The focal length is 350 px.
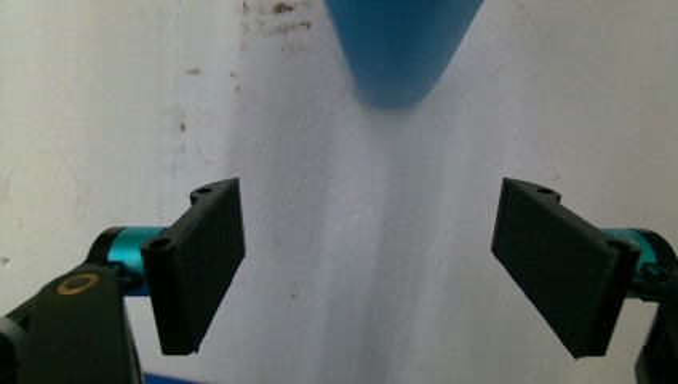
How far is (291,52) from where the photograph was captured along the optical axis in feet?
0.624

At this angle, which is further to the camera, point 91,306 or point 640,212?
point 640,212

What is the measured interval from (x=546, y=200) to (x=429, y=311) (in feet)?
0.397

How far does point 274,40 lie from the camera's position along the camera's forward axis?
0.191 m

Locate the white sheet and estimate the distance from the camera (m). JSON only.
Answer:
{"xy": [336, 199], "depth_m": 0.192}

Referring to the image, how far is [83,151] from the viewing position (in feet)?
0.685

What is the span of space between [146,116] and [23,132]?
0.083 metres

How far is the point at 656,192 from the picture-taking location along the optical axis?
172mm

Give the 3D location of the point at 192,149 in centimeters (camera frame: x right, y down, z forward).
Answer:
(-8.5, -2.5, 20.1)

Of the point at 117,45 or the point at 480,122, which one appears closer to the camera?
the point at 480,122

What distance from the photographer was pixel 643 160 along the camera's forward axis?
172 millimetres

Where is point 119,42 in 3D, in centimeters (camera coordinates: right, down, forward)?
(-12.8, -8.7, 20.1)

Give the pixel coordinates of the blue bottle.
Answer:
(403, 48)

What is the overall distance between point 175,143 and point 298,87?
0.079 meters

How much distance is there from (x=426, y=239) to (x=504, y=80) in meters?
0.091

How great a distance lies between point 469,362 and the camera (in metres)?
0.190

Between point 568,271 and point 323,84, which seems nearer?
point 568,271

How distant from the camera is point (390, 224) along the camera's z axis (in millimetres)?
190

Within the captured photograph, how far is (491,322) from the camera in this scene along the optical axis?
187 millimetres
